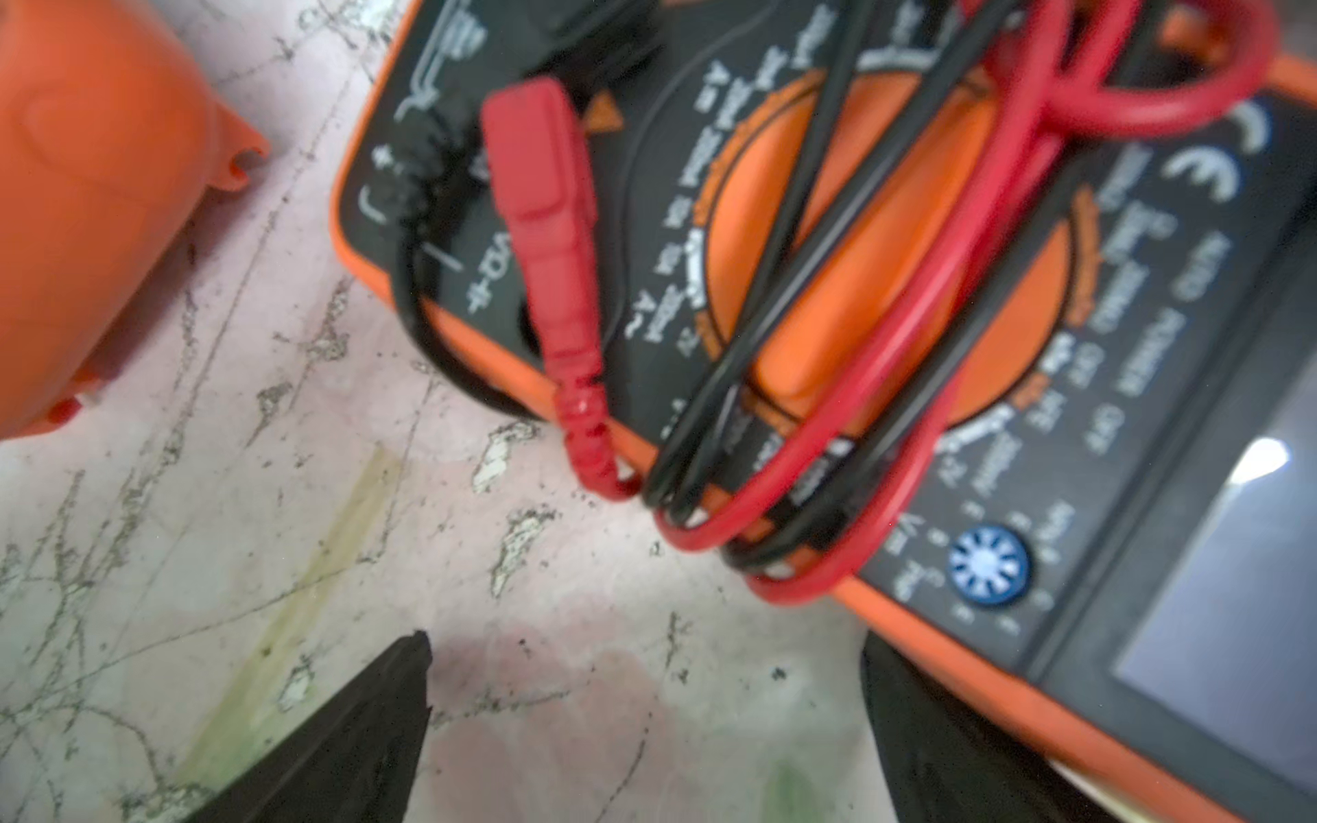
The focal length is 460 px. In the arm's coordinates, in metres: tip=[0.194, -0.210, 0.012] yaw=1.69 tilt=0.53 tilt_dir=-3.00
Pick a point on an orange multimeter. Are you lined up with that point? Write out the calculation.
Orange multimeter: pixel (1122, 447)
Going straight down, the gripper lands at: (650, 652)
Gap right in the image: about 0.056 m
Gap up in the image: about 0.043 m
Image right, in the arm's axes = (cos(yaw), sin(yaw)) = (cos(1.69), sin(1.69)) = (-0.119, 0.993)
Image up, in the arm's axes = (-sin(yaw), cos(yaw)) = (-0.993, -0.119)
Move = gap right * image right + gap up * image up = 0.056 * (-0.119, 0.993) + 0.043 * (-0.993, -0.119) = (-0.049, 0.050) m
Target = tip + move = (0.194, -0.210) + (-0.049, 0.050) = (0.145, -0.160) m
Length of the move = sqrt((-0.049)^2 + 0.050^2) = 0.070 m
Lined up (within 0.02 m)? 0.070 >= 0.02, so no
